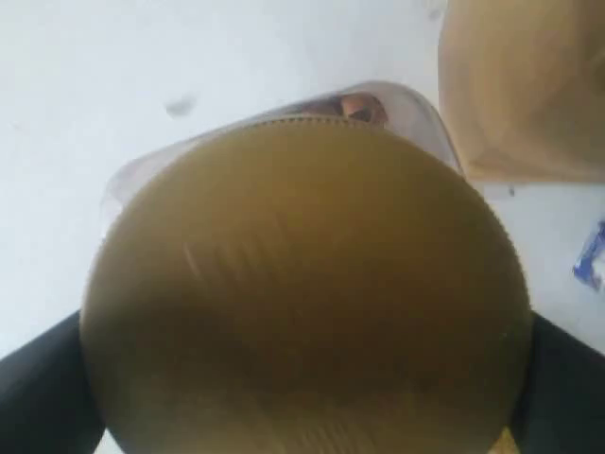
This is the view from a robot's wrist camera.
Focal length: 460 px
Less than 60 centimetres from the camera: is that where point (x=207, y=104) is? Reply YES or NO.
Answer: YES.
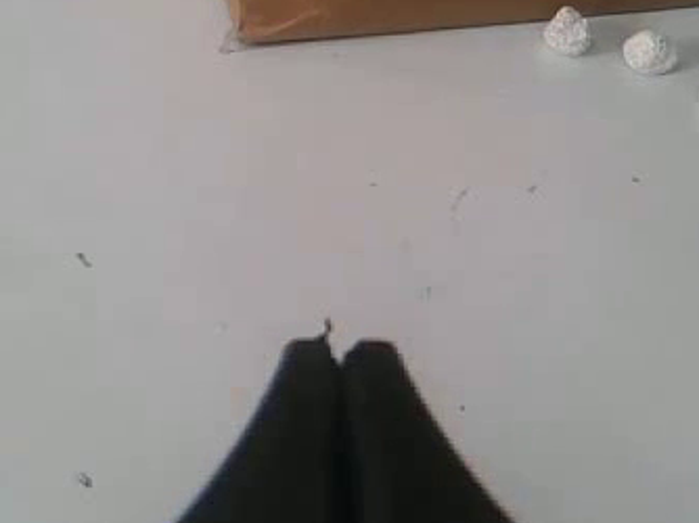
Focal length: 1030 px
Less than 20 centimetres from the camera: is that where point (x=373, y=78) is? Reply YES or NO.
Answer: NO.
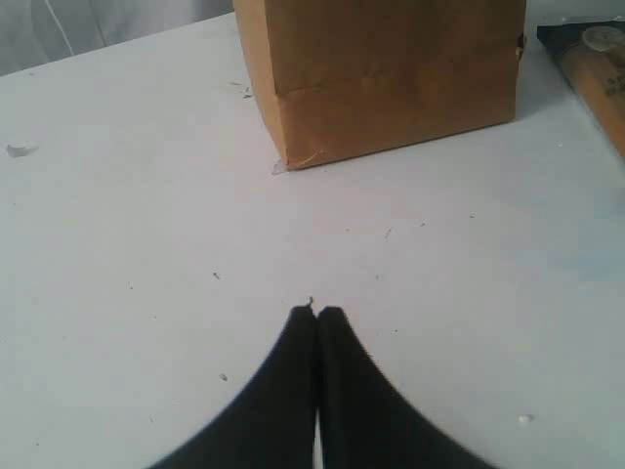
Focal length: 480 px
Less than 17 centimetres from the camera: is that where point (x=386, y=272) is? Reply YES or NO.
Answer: NO.
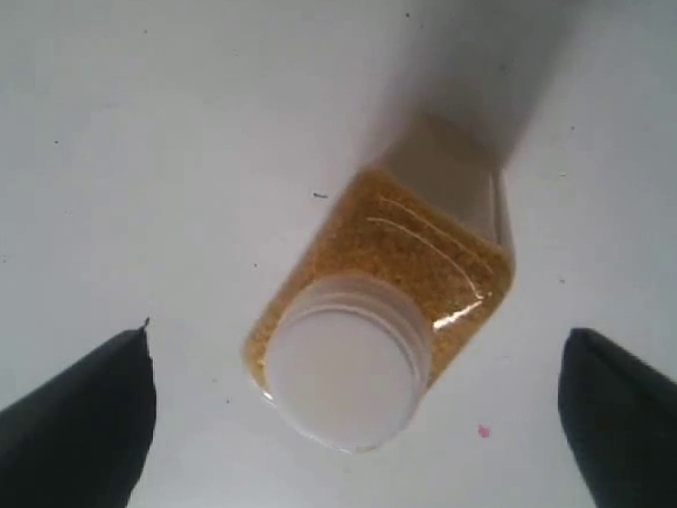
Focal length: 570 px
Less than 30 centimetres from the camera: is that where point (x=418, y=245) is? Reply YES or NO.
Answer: YES.
